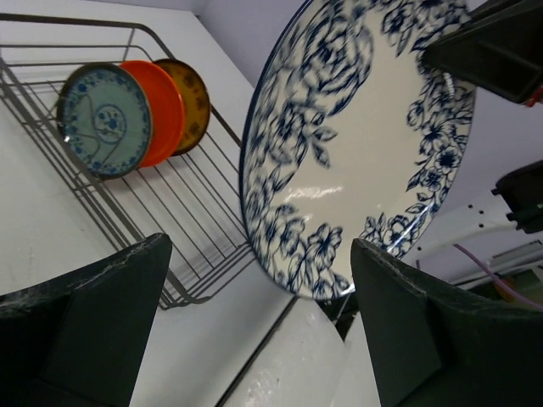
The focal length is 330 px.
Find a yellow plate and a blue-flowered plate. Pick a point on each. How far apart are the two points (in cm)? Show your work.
Yellow plate: pixel (191, 86), depth ~ 50.7 cm
Blue-flowered plate: pixel (104, 125), depth ~ 44.0 cm
Difference in the image plane ~ 12.4 cm
Depth difference = 50.7 - 44.0 = 6.7 cm
Distance = sqrt(difference in the image plane**2 + depth difference**2) = sqrt(12.4**2 + 6.7**2) = 14.1 cm
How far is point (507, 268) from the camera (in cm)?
78.5
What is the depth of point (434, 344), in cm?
7.1
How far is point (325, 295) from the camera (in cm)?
22.8
